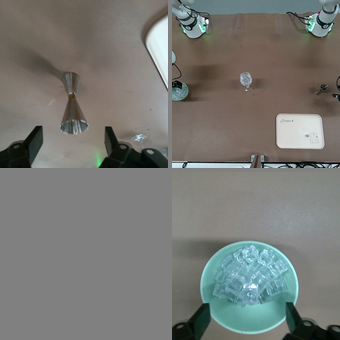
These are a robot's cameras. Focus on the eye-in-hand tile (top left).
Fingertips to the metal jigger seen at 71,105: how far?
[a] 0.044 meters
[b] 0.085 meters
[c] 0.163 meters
b
